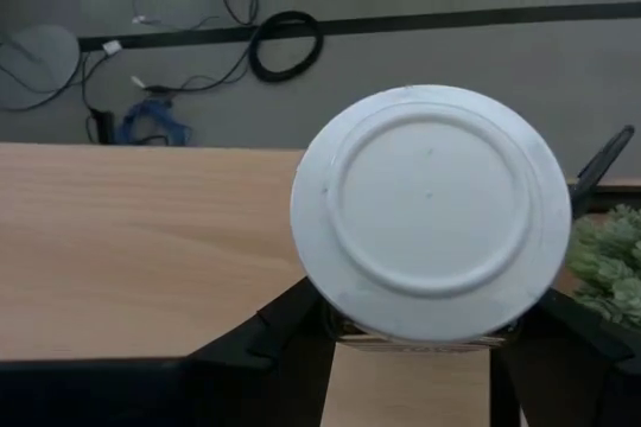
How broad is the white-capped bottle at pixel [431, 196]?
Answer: 4.8 cm.
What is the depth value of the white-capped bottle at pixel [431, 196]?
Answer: 6.3 cm.
